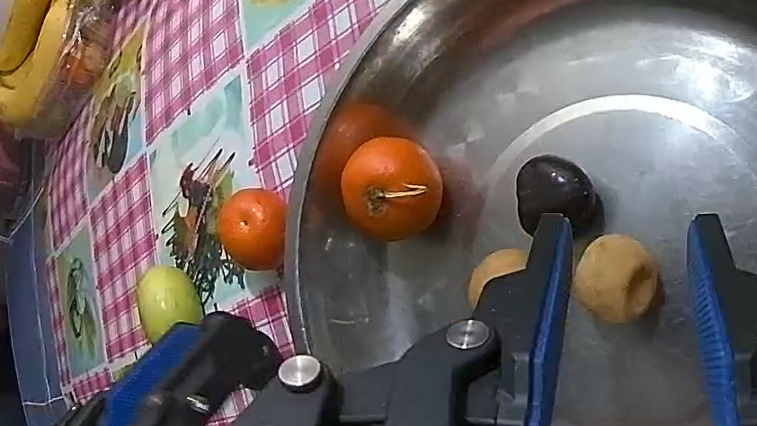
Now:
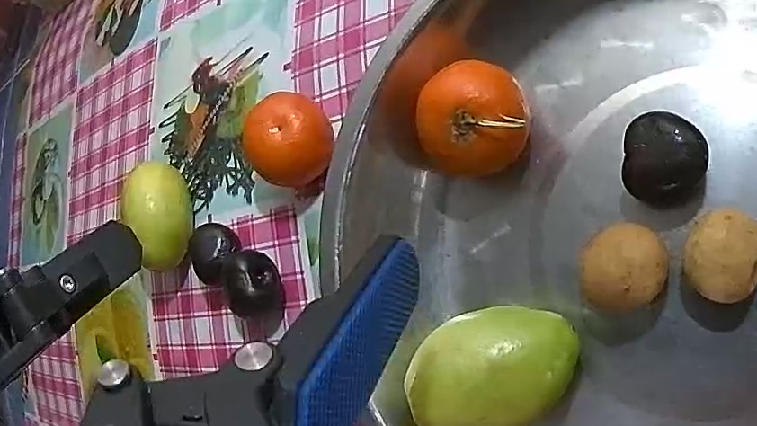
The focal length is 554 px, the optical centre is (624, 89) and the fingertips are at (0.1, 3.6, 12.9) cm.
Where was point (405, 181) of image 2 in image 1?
[350, 253]
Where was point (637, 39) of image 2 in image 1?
[527, 85]
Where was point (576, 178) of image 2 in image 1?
[492, 226]
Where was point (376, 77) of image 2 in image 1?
[306, 167]
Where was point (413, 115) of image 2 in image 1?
[340, 195]
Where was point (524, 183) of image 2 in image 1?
[451, 237]
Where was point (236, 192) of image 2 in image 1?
[232, 281]
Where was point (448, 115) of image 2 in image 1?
[362, 193]
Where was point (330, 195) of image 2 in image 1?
[289, 277]
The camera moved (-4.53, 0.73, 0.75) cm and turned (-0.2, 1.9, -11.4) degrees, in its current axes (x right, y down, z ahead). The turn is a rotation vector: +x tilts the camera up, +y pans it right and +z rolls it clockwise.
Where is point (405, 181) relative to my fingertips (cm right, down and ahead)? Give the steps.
Same point in image 1: (350, 253)
Lens distortion: too large to triangulate
Estimated depth ≈ 17.0 cm
Right of the camera ≈ -7.2 cm
Down from the camera ≈ 3.0 cm
From the fingertips = (right, down, depth) - fingertips = (-7.2, 3.0, 17.0) - (0.1, 3.6, 12.9) = (-7.3, -0.6, 4.1) cm
Between the fingers? no
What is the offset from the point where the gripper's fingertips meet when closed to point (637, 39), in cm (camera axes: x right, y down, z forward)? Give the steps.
Same point in image 1: (527, 85)
Lens distortion: small
Without the rotation = (527, 85) rotated by (0.2, -1.9, 11.4) degrees = (511, 62)
Parallax in x = 511 - 637 = -126 px
Pixels from centre = 511 - 624 = -113 px
Depth = (focal length * move right - pixels from centre * move ahead) / parallax = (554 * (-4.53) - (-113) * 0.75) / (-126) = (-2509.62 - (-84.75)) / (-126) = -2424.87 / (-126) = 19.2 cm
Right of the camera = (x - centre x) * depth / focal length = (637 - 624) * 19.2 / 554 = 0.5 cm
Down from the camera = (y - centre y) * depth / focal length = (39 - 89) * 19.2 / 554 = -1.7 cm
From the fingertips = (right, down, depth) - fingertips = (0.5, -1.7, 19.2) - (0.1, 3.6, 12.9) = (0.4, -5.3, 6.3) cm
Between the fingers? no
